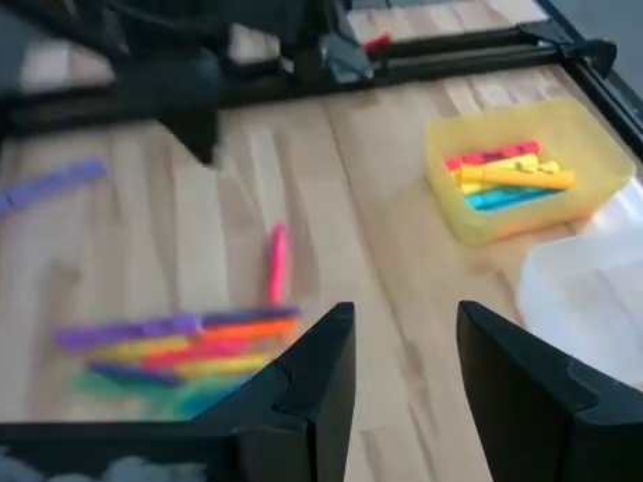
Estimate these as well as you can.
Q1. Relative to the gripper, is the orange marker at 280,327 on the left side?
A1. yes

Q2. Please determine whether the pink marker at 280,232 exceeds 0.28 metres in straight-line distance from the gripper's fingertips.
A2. yes

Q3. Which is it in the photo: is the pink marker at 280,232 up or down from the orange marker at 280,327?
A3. up

